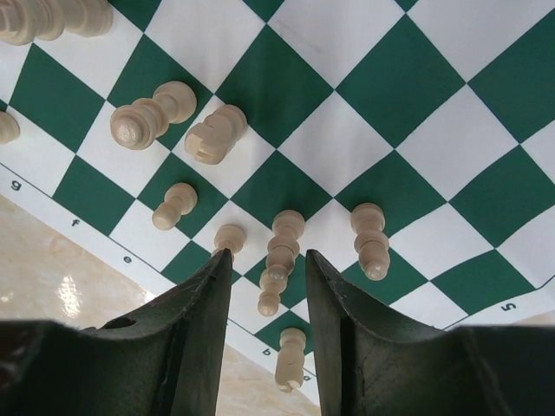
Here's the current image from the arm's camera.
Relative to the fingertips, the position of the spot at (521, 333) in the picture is lower.
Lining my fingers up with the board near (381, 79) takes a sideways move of 4.6 centimeters right.
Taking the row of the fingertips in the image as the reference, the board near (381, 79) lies above it.
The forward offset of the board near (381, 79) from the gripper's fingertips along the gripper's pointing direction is 4.9 centimeters.
